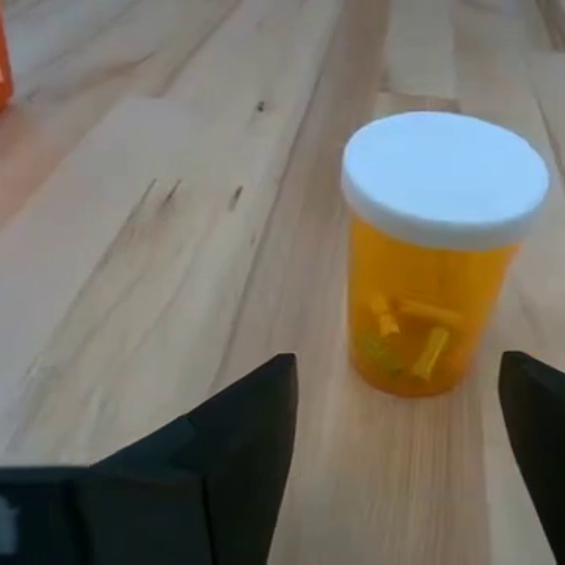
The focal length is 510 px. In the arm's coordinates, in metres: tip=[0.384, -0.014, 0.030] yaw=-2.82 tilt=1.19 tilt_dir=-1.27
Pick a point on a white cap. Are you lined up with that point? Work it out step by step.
White cap: at (444, 174)
Where the gripper would land if lowered vertically: (389, 457)
Offset right in the image ≈ 0.006 m
Offset up in the image ≈ 0.021 m
Image right, in the arm's axes = (cos(yaw), sin(yaw)) = (cos(-2.82), sin(-2.82)) = (-0.949, -0.316)
Image up, in the arm's axes = (-sin(yaw), cos(yaw)) = (0.316, -0.949)
Move = offset right · image right + offset up · image up = 0.006 · (-0.949, -0.316) + 0.021 · (0.316, -0.949) = (0.001, -0.022) m
Goal = tip + move = (0.384, -0.014) + (0.001, -0.022) = (0.385, -0.036) m
Length of the move = √(0.001² + (-0.022)²) = 0.022 m
Lined up (within 0.02 m)? 0.022 ≥ 0.02, so no
